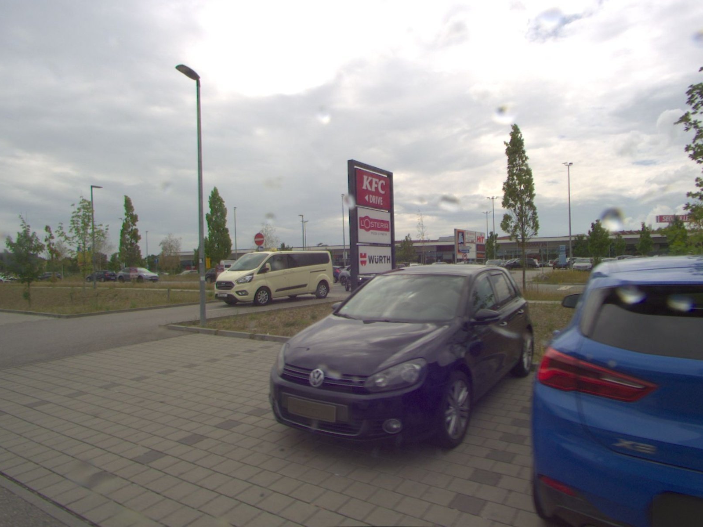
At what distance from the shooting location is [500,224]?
18.3m

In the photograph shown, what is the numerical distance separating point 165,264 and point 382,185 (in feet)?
193

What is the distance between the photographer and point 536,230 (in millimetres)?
17840

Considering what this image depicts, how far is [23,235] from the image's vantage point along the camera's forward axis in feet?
91.4

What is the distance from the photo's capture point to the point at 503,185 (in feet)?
60.0

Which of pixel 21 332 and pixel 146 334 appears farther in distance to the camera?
pixel 21 332

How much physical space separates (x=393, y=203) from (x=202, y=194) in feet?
21.7

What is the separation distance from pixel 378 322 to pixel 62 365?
224 inches

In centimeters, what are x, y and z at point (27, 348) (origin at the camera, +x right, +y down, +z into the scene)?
(-616, 156, 863)

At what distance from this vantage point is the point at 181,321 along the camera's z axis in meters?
12.1

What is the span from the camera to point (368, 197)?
1390cm

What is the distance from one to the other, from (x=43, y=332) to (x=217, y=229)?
20472mm

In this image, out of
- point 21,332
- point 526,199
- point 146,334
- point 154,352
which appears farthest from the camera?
point 526,199

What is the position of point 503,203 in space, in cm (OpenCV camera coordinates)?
(652, -249, 1812)

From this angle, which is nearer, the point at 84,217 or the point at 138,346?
the point at 138,346

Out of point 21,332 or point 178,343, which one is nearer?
point 178,343

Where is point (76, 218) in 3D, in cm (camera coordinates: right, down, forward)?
(-1417, -223, 2335)

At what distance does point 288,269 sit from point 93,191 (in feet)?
74.5

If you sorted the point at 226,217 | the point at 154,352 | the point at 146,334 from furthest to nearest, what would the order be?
1. the point at 226,217
2. the point at 146,334
3. the point at 154,352

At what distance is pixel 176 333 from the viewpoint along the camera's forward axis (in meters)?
9.92

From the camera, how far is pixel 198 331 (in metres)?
10.0

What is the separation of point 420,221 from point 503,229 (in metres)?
26.2

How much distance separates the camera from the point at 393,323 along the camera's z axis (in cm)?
412
